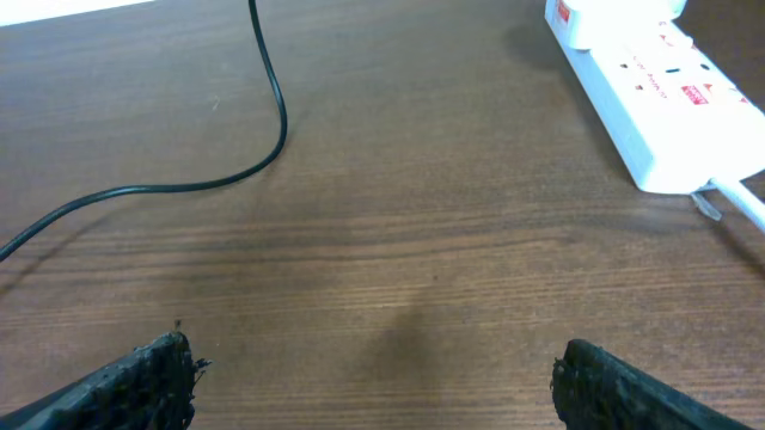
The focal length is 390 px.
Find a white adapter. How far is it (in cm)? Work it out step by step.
Location: (684, 123)
Endpoints: (613, 139), (726, 77)
Apparent span = √((726 - 613)² + (139 - 77)²) = 129 px
Real span ≈ 6.9 cm
Depth = focal length × real span / apparent span = 390 × 6.9 / 129 = 20.9 cm
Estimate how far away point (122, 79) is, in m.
0.37
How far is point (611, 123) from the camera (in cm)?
22.9
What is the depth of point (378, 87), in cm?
30.4
